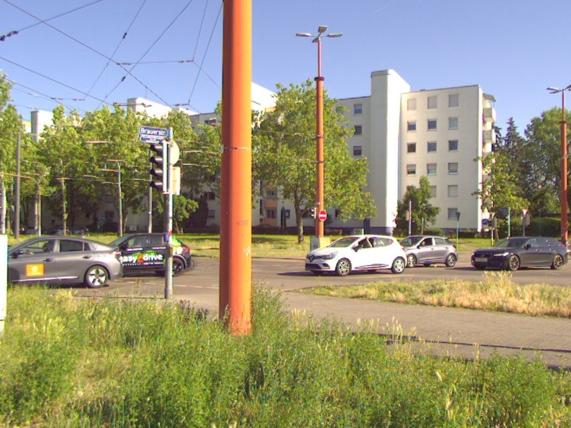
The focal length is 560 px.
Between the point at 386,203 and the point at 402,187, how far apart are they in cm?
459

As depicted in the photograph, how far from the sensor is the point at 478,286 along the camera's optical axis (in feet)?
42.6

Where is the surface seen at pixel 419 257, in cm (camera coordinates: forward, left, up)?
(2612, -622, -194)

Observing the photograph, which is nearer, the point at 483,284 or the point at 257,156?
the point at 483,284

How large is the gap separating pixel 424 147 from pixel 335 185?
21.5m

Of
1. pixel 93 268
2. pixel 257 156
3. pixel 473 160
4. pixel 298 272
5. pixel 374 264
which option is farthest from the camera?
pixel 473 160

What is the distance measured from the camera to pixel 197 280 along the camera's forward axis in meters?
16.3

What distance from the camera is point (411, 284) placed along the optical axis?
1364 centimetres

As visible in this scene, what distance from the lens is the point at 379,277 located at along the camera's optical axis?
17.0m

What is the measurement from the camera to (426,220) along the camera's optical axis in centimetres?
7268

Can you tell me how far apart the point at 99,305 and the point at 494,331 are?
5.69m

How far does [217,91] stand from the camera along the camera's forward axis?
7.64 metres

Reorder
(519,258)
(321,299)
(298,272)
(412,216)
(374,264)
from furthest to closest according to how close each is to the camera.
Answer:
1. (412,216)
2. (519,258)
3. (374,264)
4. (298,272)
5. (321,299)

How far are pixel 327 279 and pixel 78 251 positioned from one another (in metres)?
7.15

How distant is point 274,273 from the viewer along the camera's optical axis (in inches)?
745

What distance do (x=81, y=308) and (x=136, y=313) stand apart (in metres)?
1.13

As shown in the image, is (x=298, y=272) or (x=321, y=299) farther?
(x=298, y=272)

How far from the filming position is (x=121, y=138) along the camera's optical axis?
53407 mm

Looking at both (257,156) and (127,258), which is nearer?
(127,258)

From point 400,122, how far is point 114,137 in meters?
38.1

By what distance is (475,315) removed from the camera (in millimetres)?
9791

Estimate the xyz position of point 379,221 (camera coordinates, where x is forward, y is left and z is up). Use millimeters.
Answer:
(71093, -11885, -898)

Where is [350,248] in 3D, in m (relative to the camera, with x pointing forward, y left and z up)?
(20.18, -2.34, -1.21)
